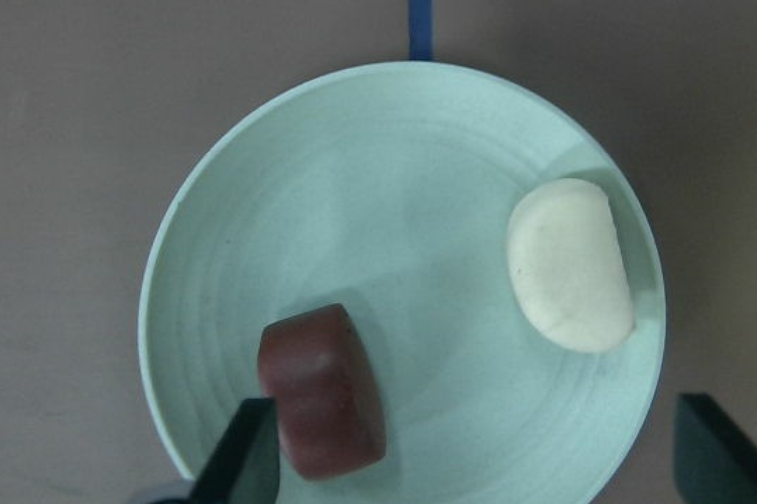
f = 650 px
Operator: Width of the cream-white bun at (572, 264) please.
Robot: Around 4.1 cm, I'd say.
Operator: Give me a length estimate for the cream-white bun at (572, 264).
Robot: I'd guess 6.5 cm.
Operator: Which is closer: the pale green plate, the dark reddish-brown bun at (322, 390)?
Robot: The dark reddish-brown bun is nearer the lens.
